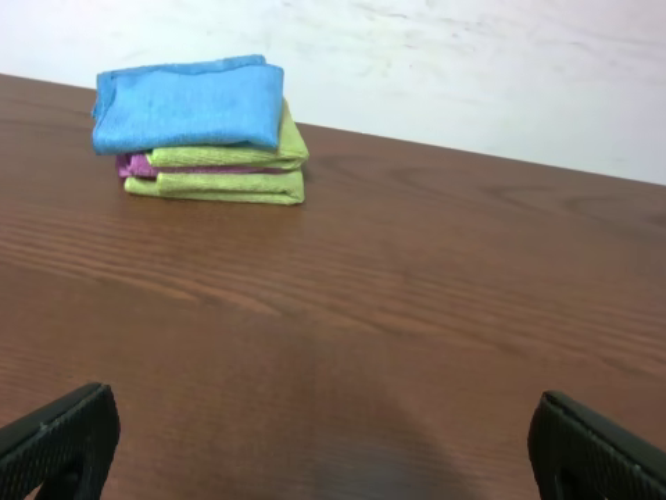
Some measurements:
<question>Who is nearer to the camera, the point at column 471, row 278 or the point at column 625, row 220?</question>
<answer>It's the point at column 471, row 278.</answer>
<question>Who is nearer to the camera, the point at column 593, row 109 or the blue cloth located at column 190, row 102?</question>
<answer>It's the blue cloth located at column 190, row 102.</answer>
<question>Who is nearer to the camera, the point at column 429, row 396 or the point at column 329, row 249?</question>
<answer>It's the point at column 429, row 396.</answer>
